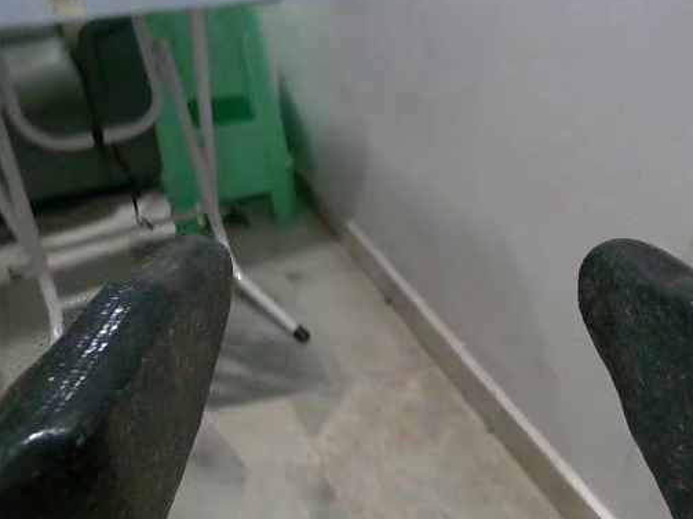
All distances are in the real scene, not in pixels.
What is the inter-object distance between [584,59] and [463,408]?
2.090 ft

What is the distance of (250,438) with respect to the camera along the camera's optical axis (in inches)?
38.82

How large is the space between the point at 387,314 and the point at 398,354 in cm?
11.5

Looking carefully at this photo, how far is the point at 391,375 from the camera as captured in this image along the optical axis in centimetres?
107.9

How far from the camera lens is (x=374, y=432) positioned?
98.3cm

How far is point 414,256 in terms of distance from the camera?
111.5cm

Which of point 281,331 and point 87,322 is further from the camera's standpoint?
point 281,331

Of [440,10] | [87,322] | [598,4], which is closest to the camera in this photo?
[87,322]

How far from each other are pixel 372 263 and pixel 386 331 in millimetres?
172

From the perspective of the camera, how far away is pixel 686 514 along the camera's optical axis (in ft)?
0.236

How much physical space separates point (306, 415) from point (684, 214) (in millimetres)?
695

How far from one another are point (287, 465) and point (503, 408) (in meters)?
0.375

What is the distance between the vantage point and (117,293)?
74mm

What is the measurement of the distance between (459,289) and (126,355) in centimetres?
96.7

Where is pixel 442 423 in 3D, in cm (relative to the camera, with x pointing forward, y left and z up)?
(99.2, -16.9, -28.6)

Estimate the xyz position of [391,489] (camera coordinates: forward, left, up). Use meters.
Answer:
(0.906, -0.073, -0.364)

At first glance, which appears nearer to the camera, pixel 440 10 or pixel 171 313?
pixel 171 313

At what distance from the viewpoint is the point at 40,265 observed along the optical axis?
1060mm

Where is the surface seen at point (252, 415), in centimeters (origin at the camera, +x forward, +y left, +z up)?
(102.2, 16.6, -27.5)

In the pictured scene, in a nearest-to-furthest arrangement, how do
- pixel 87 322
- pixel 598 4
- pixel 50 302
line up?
pixel 87 322
pixel 598 4
pixel 50 302

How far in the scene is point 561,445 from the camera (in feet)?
2.885

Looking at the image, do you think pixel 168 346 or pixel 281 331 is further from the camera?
pixel 281 331

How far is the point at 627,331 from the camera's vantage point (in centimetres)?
8.4
